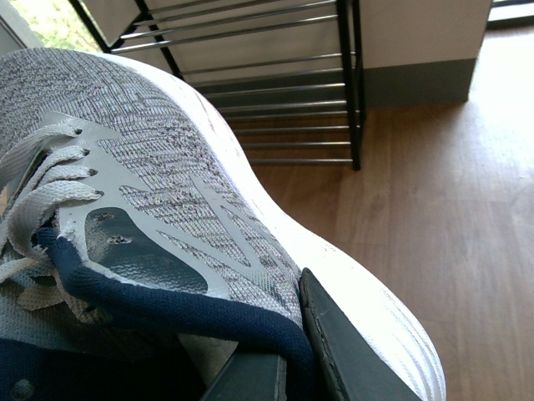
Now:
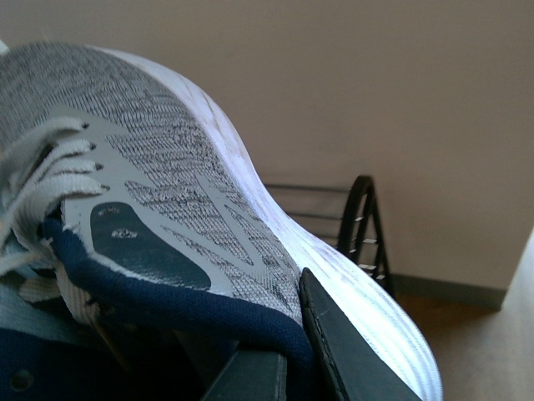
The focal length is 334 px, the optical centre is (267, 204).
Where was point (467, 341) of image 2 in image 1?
hidden
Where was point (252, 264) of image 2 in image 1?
moved
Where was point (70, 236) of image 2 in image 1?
on the gripper
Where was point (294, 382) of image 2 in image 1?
on the gripper
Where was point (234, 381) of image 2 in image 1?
on the gripper
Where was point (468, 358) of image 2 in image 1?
hidden
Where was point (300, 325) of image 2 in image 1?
on the gripper
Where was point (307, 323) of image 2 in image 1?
on the gripper
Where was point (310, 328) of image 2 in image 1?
on the gripper
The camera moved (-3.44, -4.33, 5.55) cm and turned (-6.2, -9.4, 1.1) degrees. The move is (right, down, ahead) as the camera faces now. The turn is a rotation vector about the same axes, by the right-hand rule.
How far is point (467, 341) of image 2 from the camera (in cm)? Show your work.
Match in image 1: hidden, so can't triangulate
Estimated depth: about 75.1 cm
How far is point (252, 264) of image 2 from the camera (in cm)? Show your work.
Match in image 1: it moved, so can't triangulate
Estimated depth: about 8.1 cm
